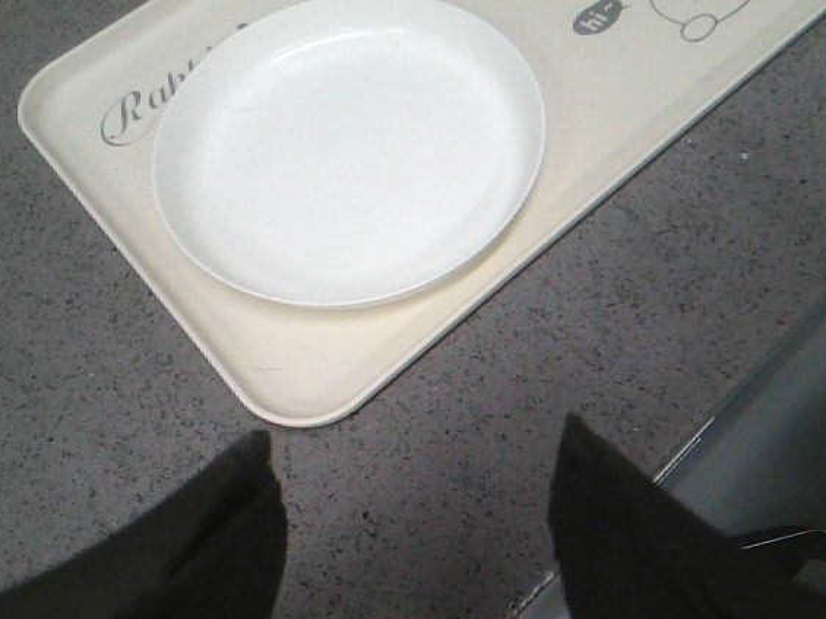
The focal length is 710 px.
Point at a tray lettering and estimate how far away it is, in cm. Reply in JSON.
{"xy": [161, 102], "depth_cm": 38.1}
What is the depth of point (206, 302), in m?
0.322
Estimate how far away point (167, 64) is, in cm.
39.3
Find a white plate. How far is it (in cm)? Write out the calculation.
Pixel: (351, 146)
Edge pixels: (154, 154), (543, 154)
Apparent span = 543 − 154 = 389 px
True span ≈ 18.1 cm
Depth = focal length × true span ÷ apparent span = 710 × 18.1 ÷ 389 = 33.0 cm
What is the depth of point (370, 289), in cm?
31.3
